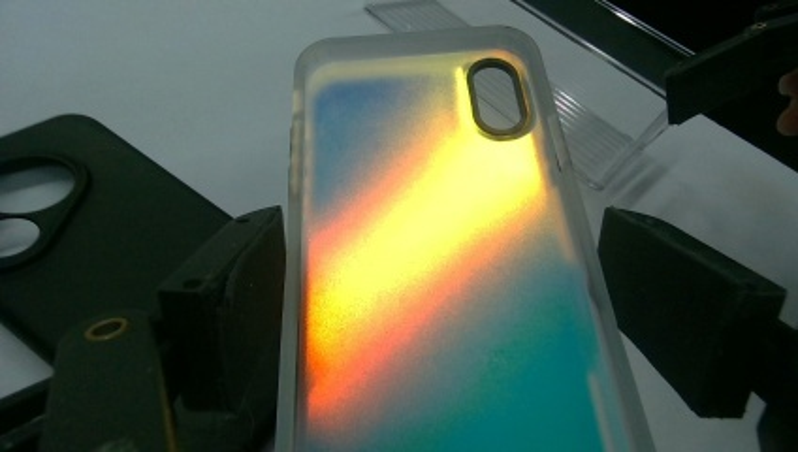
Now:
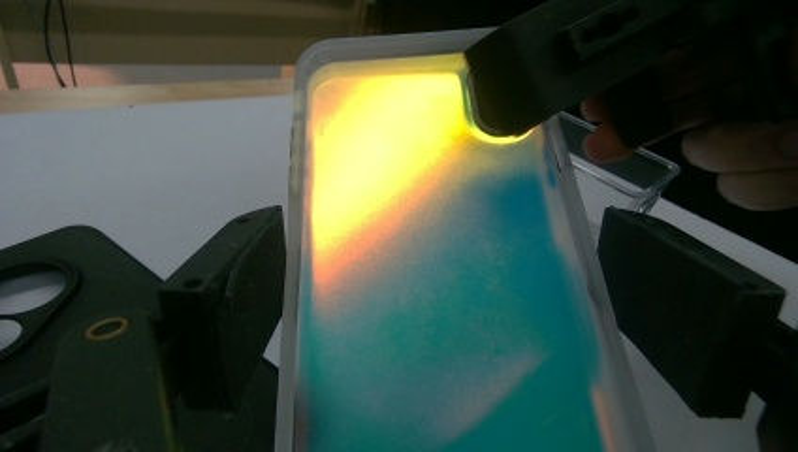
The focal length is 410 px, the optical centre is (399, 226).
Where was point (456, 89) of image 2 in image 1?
moved
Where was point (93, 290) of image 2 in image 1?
[105, 190]
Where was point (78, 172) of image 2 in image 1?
[59, 49]
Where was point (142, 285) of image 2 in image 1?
[156, 185]
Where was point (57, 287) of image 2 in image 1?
[66, 184]
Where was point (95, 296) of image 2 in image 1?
[108, 196]
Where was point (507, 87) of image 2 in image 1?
moved
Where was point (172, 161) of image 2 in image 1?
[165, 40]
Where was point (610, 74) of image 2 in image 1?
moved
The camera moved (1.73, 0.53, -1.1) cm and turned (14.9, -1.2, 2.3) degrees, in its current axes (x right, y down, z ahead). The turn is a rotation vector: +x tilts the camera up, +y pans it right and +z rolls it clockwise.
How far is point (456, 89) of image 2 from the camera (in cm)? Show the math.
In image 1: it moved, so can't triangulate
Depth by eye ≈ 10.6 cm
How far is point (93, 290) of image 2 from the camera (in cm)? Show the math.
In image 1: (105, 190)
Lens distortion: small
Corrected for the turn = (105, 190) rotated by (-14.9, 1.2, -2.3) degrees = (115, 309)
Shift in x = 115 - 93 = 22 px
Pixels from centre = 115 - 399 = -284 px
Depth = (focal length · move right - pixels from centre · move ahead) / shift = (410 · 1.73 - (-284) · (-1.1)) / 22 = (709.3 - 312.4) / 22 = 396.9 / 22 = 18.0 cm
